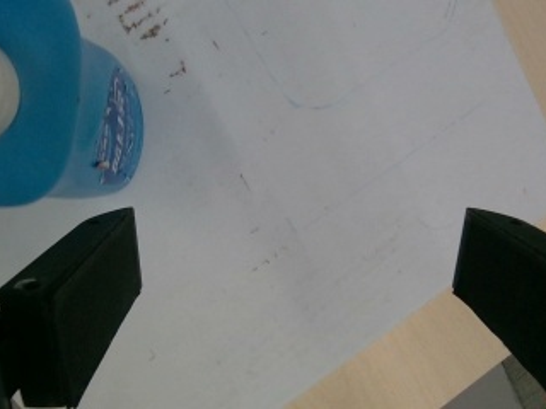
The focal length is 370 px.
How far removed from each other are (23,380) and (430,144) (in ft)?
1.07

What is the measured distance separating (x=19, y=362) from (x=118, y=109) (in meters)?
0.16

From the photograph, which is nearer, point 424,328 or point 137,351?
point 137,351

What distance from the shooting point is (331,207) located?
0.31m

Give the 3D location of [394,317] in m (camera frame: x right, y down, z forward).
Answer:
(0.107, 0.100, 0.329)

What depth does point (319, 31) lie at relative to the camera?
0.972 ft

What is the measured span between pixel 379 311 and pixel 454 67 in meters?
0.22

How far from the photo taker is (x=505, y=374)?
1.183 ft

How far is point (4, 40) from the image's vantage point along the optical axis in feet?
0.35

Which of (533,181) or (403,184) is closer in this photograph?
(403,184)

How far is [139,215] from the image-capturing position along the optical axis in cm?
28.0

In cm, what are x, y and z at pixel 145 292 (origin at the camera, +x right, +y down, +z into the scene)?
(-9.9, 6.8, 28.5)

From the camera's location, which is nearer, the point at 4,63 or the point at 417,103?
the point at 4,63

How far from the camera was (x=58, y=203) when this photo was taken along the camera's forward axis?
268mm

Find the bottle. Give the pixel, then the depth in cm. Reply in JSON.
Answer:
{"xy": [12, 109], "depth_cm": 10.4}

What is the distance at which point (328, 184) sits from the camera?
1.008 feet

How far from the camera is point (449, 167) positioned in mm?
327

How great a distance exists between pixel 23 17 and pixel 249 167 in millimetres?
194
